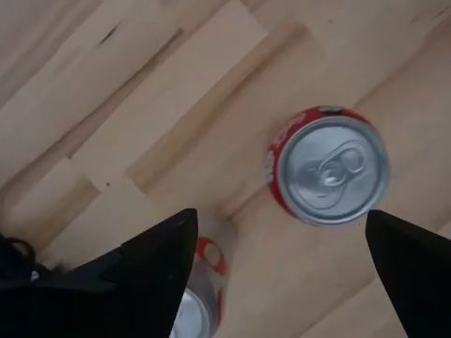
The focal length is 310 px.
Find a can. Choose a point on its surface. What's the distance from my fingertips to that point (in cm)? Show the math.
Where the fingertips would meet: at (284, 225), depth ~ 11.0 cm
Can: at (326, 160), depth ~ 14.7 cm
Forward = object depth - fingertip depth = 14.7 - 11.0 = 3.7 cm
Right of the fingertips ~ 2.4 cm
Down from the fingertips ~ -2.5 cm
Distance = sqrt(forward**2 + right**2 + down**2) = sqrt(3.7**2 + 2.4**2 + (-2.5)**2) = 5.1 cm
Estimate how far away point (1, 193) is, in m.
0.275
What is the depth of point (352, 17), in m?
0.249
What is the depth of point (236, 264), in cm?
28.7
